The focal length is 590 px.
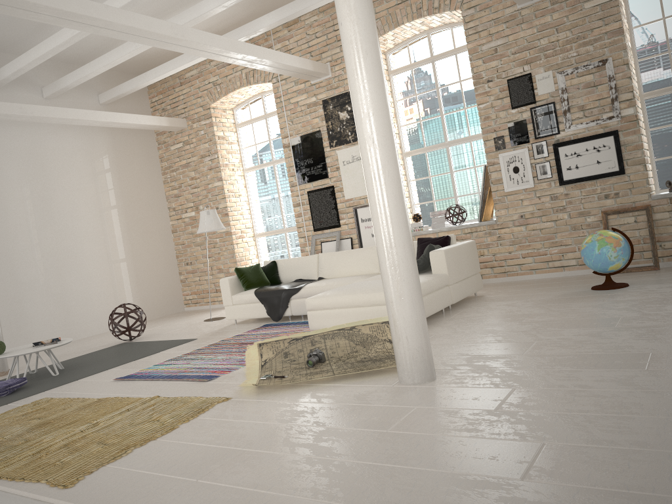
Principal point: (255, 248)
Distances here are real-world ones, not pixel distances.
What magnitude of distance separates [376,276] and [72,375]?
3.62 metres

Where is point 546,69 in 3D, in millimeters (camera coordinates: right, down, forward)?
(3653, -2252, 7328)

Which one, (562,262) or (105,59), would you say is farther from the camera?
(105,59)

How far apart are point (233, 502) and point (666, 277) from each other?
571 cm

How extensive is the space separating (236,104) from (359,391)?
8.24 meters

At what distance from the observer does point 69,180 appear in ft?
33.0

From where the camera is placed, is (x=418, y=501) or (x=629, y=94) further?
(x=629, y=94)

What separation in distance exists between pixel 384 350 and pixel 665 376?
207 centimetres

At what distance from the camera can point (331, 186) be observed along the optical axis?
9.38 meters

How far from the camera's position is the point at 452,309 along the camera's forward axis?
6.39m

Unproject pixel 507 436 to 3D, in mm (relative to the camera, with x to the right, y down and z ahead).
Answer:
(1148, 854, 2663)

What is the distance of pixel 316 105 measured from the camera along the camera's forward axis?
30.9 ft

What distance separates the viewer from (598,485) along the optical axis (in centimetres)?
209

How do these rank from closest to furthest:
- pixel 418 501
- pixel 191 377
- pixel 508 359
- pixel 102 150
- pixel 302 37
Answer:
pixel 418 501
pixel 508 359
pixel 191 377
pixel 302 37
pixel 102 150

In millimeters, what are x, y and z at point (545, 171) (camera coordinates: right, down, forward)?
(3700, -986, 7457)

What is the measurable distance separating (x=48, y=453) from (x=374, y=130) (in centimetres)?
286

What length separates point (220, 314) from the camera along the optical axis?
9.97m

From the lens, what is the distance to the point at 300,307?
7.44 m

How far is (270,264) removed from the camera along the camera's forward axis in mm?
8588

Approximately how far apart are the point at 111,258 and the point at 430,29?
650cm

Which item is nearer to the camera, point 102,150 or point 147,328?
point 147,328

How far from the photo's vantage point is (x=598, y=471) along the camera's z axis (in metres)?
2.19

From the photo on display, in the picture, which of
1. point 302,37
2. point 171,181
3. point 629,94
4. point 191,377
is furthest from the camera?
point 171,181
